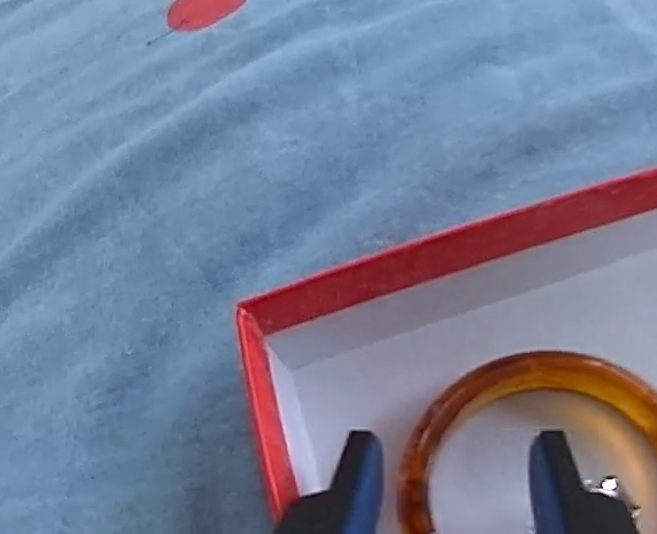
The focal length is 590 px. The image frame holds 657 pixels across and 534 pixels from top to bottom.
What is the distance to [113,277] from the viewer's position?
0.193 m

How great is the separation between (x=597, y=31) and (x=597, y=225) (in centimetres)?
12.6

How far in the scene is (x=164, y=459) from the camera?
0.154 meters

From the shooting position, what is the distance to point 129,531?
5.68 inches

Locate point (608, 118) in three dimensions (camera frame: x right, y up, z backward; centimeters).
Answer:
(9.7, 5.4, -18.8)

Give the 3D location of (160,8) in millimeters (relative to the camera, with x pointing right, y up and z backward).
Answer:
(-98, 140, -295)

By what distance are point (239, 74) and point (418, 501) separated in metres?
0.183

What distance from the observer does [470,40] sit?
8.78 inches

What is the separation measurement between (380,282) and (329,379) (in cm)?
3.5

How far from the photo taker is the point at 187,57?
0.846ft

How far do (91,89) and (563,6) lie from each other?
22.1cm

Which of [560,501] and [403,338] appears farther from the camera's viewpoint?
[403,338]

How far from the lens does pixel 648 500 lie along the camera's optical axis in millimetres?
121

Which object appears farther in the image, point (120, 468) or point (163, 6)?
point (163, 6)

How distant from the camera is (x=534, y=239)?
0.455 ft

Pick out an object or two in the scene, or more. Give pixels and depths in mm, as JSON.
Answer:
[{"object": "blue bedspread", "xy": [81, 146], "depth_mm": 236}]

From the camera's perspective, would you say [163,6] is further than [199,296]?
Yes

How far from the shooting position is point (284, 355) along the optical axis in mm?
152
